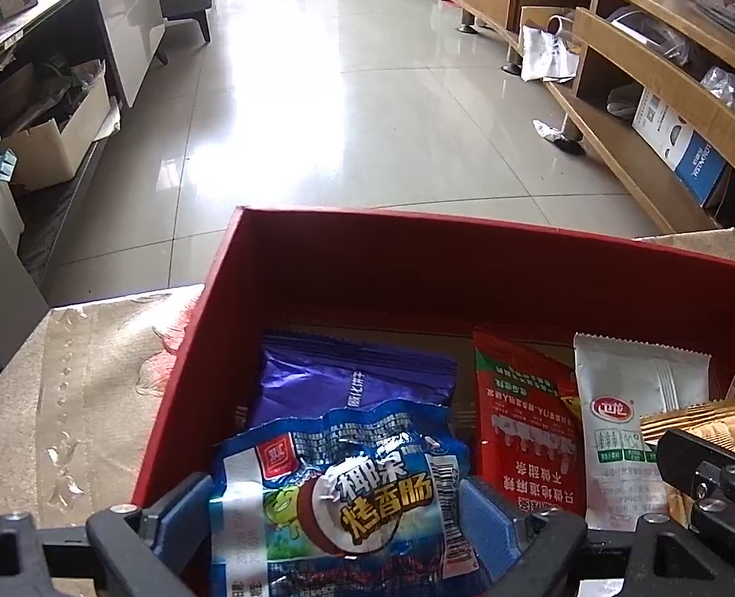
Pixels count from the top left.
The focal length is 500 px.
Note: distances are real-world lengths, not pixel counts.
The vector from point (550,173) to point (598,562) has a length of 86.9 cm.
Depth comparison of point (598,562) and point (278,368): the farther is point (278,368).
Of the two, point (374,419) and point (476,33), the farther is point (476,33).
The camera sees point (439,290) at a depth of 22.9 cm.
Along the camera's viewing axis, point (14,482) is 18.9 cm out.
